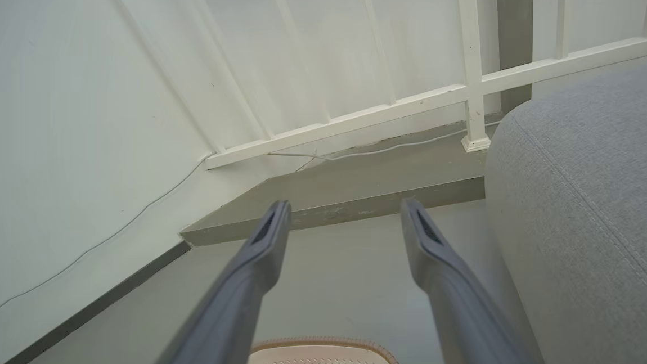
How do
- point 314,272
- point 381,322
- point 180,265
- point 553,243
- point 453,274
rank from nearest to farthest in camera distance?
point 453,274 → point 553,243 → point 381,322 → point 314,272 → point 180,265

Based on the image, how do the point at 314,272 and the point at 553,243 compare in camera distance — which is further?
the point at 314,272

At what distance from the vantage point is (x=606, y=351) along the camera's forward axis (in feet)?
0.573

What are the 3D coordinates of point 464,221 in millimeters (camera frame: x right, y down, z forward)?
(339, 95, 638)

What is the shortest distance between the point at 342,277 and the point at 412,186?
293 mm

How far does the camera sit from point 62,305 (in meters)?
0.833

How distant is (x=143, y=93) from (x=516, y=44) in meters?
1.079

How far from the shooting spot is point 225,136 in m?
0.951

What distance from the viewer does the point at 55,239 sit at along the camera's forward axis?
779mm

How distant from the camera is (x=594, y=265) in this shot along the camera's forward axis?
0.196 metres

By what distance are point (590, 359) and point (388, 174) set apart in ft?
2.055

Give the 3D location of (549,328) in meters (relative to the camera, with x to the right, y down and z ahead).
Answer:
(0.234, 0.152, 0.262)

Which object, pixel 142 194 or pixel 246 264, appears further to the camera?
pixel 142 194

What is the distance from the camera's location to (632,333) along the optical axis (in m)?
0.156

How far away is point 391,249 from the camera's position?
26.05 inches

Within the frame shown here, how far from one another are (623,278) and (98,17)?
1.083 meters

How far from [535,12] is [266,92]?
2.776 feet

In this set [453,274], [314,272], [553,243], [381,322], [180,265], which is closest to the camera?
[453,274]

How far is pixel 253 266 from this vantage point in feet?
0.256

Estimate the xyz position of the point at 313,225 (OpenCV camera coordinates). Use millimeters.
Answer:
(-29, 134, 833)

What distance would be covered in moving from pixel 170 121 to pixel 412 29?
793mm

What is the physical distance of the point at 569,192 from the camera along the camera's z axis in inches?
9.48

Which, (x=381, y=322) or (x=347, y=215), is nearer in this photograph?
(x=381, y=322)
